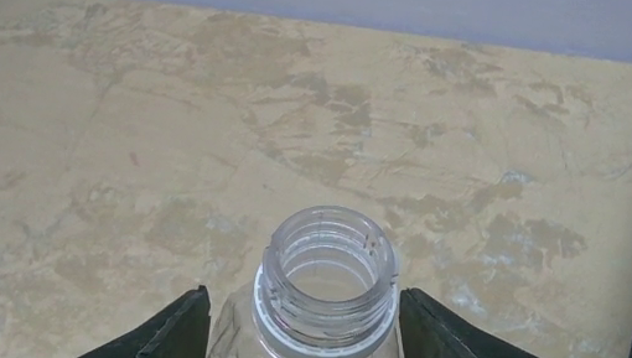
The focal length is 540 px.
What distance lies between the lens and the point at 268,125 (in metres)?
0.42

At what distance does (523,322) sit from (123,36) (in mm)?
411

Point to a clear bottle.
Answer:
[325, 286]

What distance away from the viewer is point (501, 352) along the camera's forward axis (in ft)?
0.31

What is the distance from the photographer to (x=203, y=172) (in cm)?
39.1

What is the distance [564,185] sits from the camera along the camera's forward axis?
14.45 inches

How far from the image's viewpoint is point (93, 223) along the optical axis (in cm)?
37.0

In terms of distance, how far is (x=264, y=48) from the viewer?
0.47 meters

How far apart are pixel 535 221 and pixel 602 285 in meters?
0.06

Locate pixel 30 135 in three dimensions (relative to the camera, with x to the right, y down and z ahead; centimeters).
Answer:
(-22.7, -3.4, 42.4)

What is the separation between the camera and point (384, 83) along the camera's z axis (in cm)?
43.7

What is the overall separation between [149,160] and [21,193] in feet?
0.31

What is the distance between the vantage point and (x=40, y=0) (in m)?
0.54

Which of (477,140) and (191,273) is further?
(477,140)

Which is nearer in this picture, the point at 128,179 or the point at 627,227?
the point at 627,227

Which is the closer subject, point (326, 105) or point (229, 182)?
point (229, 182)

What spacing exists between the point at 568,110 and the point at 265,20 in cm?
27.1

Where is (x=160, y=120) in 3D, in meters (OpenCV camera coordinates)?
(-0.124, -0.046, 0.426)
